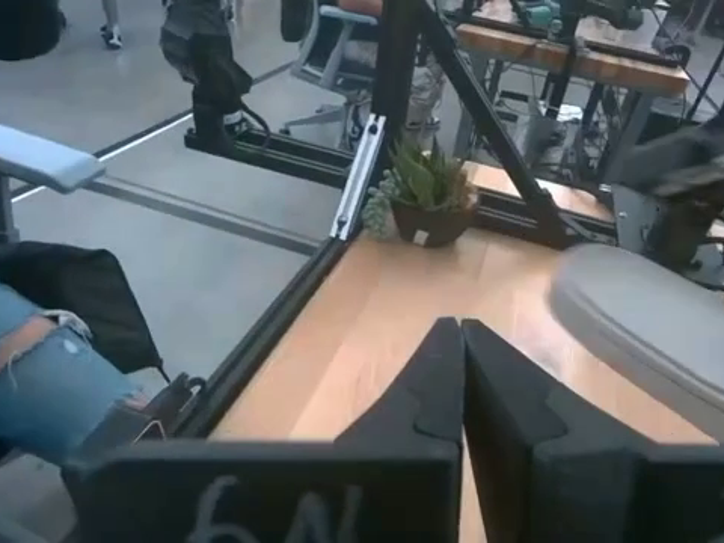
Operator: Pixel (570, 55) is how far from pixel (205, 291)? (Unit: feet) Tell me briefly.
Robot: 4.8 feet or so.
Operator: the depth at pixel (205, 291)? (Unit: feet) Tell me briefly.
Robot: 5.7 feet.
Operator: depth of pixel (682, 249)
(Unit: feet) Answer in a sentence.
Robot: It's 1.7 feet away.
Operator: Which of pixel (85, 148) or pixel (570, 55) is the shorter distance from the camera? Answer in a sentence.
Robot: Pixel (570, 55) is closer to the camera.
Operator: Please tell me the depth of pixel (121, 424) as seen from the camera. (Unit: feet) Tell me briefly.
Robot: Close to 0.9 feet.
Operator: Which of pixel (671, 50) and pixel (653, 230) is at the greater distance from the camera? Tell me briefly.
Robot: Pixel (671, 50), I'd say.
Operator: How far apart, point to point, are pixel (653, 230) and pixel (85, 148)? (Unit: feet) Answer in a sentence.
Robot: It's about 8.8 feet.
